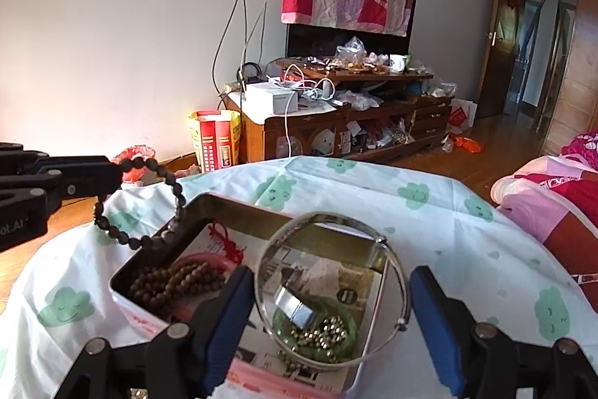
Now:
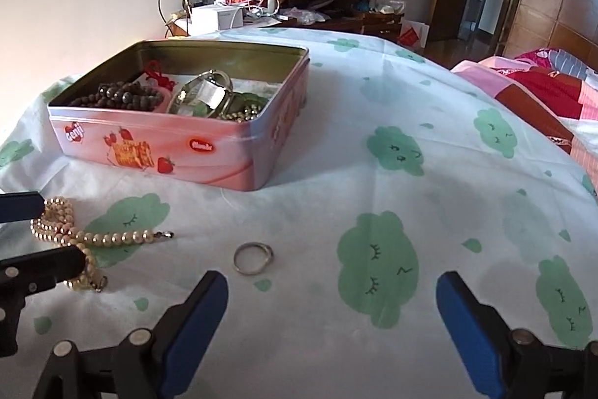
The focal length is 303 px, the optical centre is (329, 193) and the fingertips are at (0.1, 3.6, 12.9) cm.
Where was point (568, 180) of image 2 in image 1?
out of view
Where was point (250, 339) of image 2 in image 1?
out of view
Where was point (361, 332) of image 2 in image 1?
out of view
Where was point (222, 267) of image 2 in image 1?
out of view
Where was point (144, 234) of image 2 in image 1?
out of view
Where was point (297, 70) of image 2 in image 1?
[381, 289]
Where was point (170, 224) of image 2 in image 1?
out of view
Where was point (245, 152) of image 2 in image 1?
out of view
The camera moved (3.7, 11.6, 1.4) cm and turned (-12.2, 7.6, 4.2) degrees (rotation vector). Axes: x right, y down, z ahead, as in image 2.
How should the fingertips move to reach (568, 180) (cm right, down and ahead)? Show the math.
Same point in image 1: out of view, so can't triangulate
Depth by eye ~ 21.3 cm
Right of the camera ~ 21.9 cm
Down from the camera ~ -1.1 cm
Offset = (right, down, depth) - fingertips = (21.9, -1.1, 21.3) - (0.1, 3.6, 12.9) = (21.8, -4.7, 8.4) cm
Between the fingers? no
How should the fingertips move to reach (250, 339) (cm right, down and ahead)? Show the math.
Same point in image 1: out of view, so can't triangulate
Depth by eye ~ 11.5 cm
Right of the camera ~ -3.3 cm
Down from the camera ~ 6.2 cm
Offset = (right, down, depth) - fingertips = (-3.3, 6.2, 11.5) - (0.1, 3.6, 12.9) = (-3.4, 2.6, -1.4) cm
Between the fingers? no
